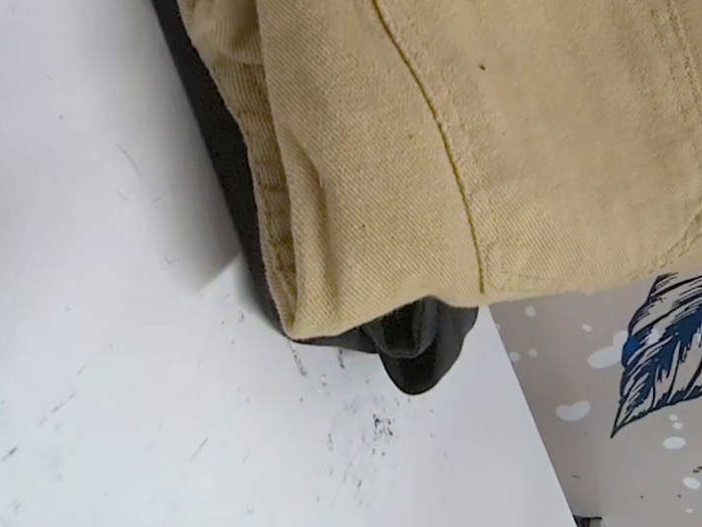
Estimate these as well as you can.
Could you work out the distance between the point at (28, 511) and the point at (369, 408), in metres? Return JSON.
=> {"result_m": 0.163}
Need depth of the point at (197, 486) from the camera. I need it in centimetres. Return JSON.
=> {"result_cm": 19.2}
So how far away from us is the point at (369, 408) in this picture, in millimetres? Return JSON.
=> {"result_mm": 289}
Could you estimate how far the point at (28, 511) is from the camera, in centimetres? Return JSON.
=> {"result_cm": 14.7}
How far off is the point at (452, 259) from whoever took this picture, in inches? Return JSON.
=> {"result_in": 7.8}
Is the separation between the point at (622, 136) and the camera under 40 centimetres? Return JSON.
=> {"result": true}
